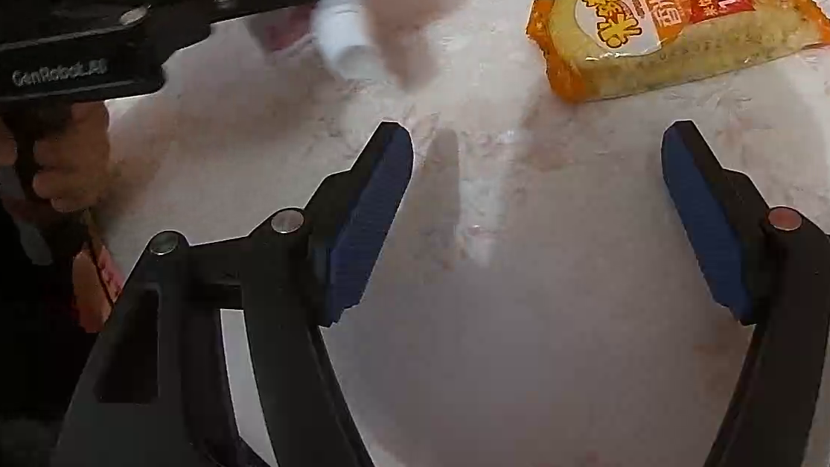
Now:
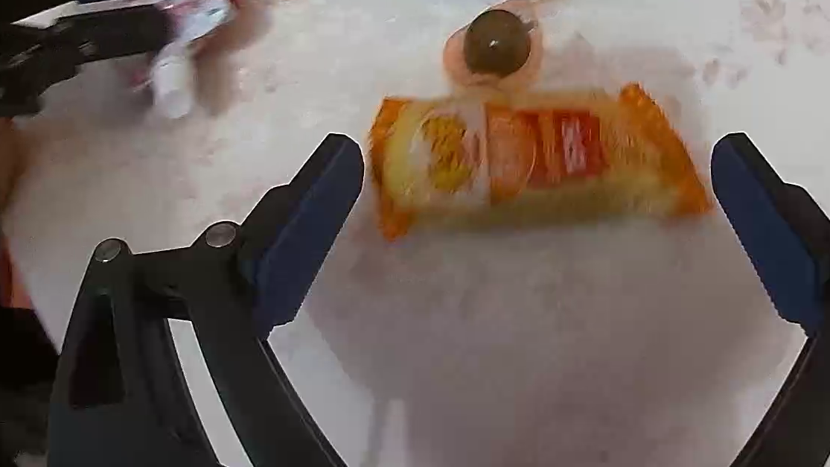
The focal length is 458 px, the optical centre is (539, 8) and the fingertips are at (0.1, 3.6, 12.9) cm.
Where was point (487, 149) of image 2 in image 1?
[646, 2]
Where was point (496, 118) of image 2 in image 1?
out of view
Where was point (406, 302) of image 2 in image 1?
[590, 171]
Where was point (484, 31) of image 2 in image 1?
out of view
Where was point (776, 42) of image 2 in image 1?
out of view
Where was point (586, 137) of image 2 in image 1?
out of view
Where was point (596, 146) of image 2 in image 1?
out of view
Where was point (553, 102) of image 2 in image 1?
out of view
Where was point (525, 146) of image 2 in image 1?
out of view
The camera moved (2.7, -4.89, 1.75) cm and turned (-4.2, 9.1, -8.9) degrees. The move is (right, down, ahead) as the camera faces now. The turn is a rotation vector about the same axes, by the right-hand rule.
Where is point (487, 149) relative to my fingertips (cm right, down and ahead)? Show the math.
In image 1: (646, 2)
Lens distortion: small
Without the rotation = (646, 2) rotated by (4.2, -9.1, 8.9) degrees = (574, -20)
Parallax in y = -20 - 149 = -169 px
Pixels from centre = -20 - 8 = -28 px
Depth = (focal length * move down - pixels from centre * move ahead) / parallax = (458 * (-4.89) - (-28) * 1.75) / (-169) = (-2239.62 - (-49)) / (-169) = -2190.62 / (-169) = 13.0 cm
Right of the camera = (x - centre x) * depth / focal length = (487 - 539) * 13.0 / 458 = -1.5 cm
Down from the camera = (y - centre y) * depth / focal length = (149 - 8) * 13.0 / 458 = 4.0 cm
Offset = (right, down, depth) - fingertips = (-1.5, 4.0, 13.0) - (0.1, 3.6, 12.9) = (-1.6, 0.4, 0.1) cm
Between the fingers? yes
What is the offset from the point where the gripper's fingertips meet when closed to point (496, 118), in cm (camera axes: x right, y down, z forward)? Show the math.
In image 1: out of view, so can't triangulate
Depth by eye ~ 13.5 cm
Right of the camera = (x - centre x) * depth / focal length = (496 - 539) * 13.5 / 458 = -1.3 cm
Down from the camera = (y - centre y) * depth / focal length = (118 - 8) * 13.5 / 458 = 3.2 cm
Offset = (right, down, depth) - fingertips = (-1.3, 3.2, 13.5) - (0.1, 3.6, 12.9) = (-1.4, -0.4, 0.6) cm
Between the fingers? maybe
